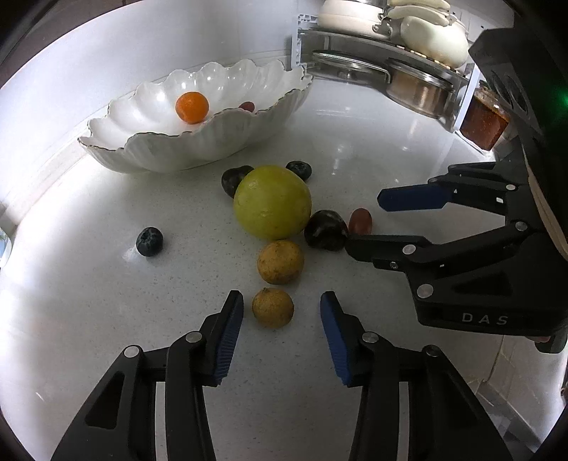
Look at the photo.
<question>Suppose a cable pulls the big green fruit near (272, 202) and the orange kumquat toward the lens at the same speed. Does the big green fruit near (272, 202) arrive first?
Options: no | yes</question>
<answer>yes</answer>
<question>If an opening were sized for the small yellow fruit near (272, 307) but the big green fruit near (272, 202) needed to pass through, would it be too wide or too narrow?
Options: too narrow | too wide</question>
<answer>too narrow</answer>
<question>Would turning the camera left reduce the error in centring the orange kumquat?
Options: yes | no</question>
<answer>yes</answer>
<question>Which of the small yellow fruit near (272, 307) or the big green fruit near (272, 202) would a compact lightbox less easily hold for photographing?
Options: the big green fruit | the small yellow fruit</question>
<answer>the big green fruit</answer>
